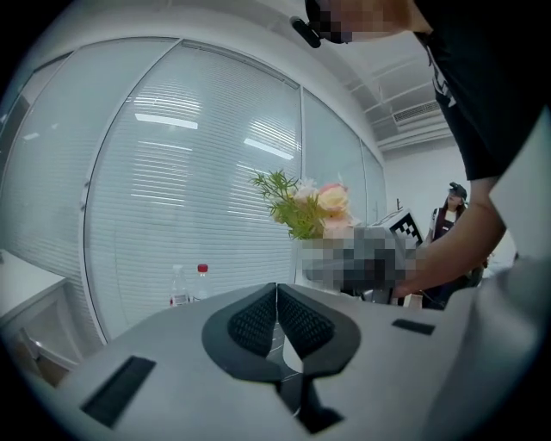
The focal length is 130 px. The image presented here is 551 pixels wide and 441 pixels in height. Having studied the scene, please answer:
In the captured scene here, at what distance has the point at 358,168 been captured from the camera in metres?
1.328

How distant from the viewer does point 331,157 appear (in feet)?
3.372

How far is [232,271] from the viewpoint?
0.594 metres

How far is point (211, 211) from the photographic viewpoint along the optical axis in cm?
55.2

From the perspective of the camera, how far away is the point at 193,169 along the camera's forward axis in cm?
50.7

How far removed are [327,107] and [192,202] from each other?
1587 millimetres

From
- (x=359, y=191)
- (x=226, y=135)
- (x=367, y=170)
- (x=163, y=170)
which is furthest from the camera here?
(x=367, y=170)

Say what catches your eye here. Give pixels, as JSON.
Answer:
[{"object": "flowers", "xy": [305, 207]}]

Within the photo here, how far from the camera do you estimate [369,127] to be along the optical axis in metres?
1.812

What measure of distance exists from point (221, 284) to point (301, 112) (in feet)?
4.307

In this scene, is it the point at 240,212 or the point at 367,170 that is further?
the point at 367,170

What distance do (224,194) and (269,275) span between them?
0.491 meters

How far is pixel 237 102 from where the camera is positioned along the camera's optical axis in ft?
1.977

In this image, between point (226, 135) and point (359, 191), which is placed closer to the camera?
point (226, 135)

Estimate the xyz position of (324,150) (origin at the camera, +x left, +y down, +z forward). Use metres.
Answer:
(-0.407, -0.593, 0.979)

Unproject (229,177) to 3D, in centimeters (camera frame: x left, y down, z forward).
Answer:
(22.5, -21.3, 59.4)

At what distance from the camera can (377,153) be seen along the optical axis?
1.867 m

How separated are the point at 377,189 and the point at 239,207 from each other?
2.091 m
